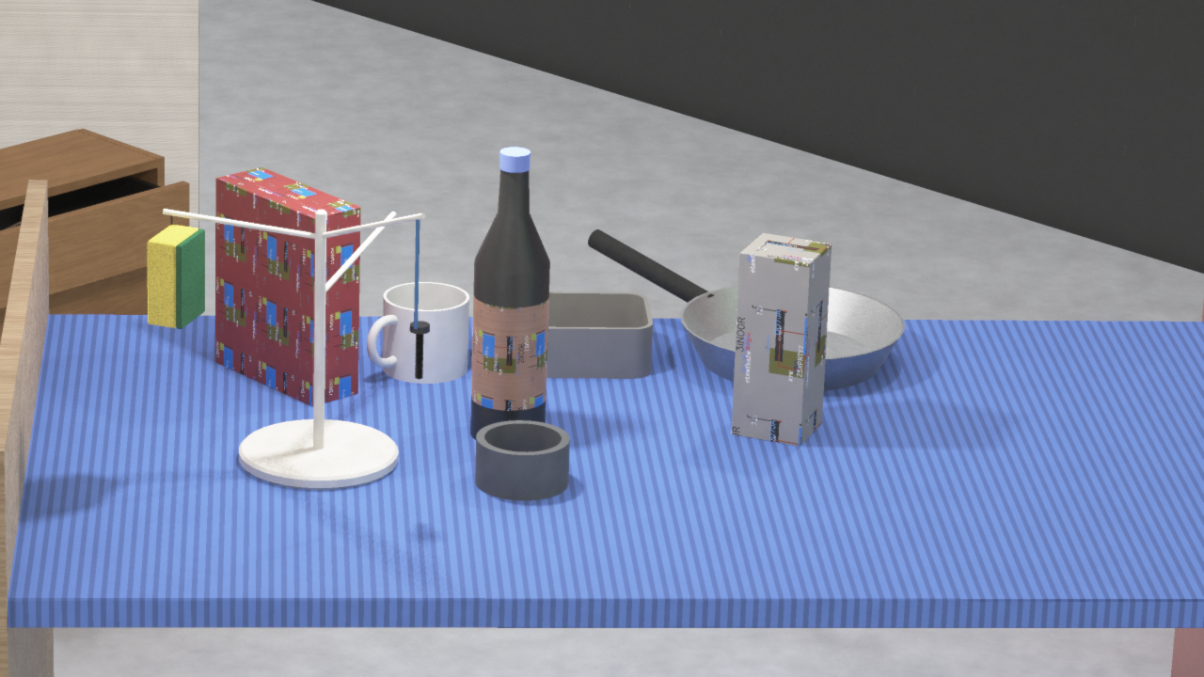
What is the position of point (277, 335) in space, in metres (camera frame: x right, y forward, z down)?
(-0.335, 4.386, -0.003)

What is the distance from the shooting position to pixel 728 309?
4613mm

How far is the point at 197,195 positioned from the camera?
638.6cm

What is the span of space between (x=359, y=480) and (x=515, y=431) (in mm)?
166

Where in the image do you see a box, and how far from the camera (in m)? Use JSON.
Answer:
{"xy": [284, 285], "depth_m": 4.359}

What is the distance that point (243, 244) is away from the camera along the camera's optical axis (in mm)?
4397

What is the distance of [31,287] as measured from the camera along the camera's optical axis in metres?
4.262

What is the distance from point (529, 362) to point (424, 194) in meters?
2.873

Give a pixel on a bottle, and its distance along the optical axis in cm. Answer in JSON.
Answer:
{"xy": [510, 307], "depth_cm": 422.9}

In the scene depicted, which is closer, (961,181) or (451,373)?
(451,373)

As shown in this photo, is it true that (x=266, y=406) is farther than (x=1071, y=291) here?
No

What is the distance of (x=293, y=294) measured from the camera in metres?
4.351

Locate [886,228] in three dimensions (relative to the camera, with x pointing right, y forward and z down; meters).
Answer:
(0.470, 7.017, -0.181)

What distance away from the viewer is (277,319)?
438.1 centimetres

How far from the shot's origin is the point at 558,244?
6891 mm

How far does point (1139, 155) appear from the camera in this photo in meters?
6.892

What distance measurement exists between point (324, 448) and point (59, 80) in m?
2.206

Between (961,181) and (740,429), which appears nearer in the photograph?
(740,429)

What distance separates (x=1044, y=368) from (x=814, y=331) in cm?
36.6
